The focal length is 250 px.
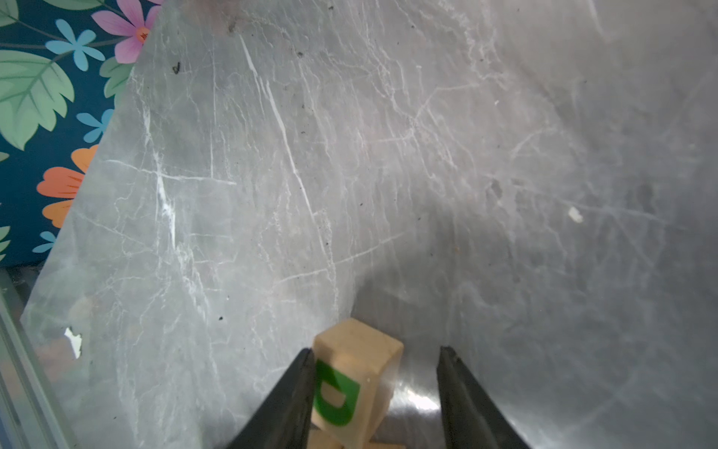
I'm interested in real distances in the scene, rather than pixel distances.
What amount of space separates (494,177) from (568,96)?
4.0 cm

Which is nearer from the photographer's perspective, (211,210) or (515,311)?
(515,311)

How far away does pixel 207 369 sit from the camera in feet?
0.483

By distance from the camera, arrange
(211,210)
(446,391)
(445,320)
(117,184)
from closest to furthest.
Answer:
1. (446,391)
2. (445,320)
3. (211,210)
4. (117,184)

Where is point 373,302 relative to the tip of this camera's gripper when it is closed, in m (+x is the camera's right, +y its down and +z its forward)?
(0.001, -0.014, 0.024)

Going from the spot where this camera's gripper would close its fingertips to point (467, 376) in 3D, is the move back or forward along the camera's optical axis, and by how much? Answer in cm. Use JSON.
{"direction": "back", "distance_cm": 1.8}

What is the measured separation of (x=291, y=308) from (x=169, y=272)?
94 mm

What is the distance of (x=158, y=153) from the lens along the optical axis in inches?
6.81

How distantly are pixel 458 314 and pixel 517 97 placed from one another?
0.290 feet

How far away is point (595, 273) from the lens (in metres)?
0.094

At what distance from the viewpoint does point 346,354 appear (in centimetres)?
9.0

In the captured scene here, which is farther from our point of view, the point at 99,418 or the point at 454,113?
the point at 99,418

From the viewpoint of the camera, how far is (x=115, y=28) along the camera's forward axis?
202 millimetres

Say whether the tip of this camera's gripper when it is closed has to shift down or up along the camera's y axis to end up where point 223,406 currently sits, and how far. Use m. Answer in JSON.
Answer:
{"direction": "down", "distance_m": 0.048}

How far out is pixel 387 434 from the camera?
11.3 centimetres

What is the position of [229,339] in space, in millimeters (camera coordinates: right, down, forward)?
(-80, 65, 144)

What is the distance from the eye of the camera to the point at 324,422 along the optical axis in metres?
0.091

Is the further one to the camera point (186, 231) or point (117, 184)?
point (117, 184)

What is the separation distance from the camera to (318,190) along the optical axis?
0.433ft

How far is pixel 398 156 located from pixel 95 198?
23.6 cm

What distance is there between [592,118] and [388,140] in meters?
0.081

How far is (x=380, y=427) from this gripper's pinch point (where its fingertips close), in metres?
0.043

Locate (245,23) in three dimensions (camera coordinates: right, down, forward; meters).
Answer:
(-0.077, -0.113, 0.155)

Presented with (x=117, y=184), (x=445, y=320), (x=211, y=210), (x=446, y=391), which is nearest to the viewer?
(x=446, y=391)

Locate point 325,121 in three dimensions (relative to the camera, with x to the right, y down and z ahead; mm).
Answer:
(-24, -48, 133)

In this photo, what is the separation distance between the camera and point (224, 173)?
0.153 m

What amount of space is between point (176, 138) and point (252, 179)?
7.2 cm
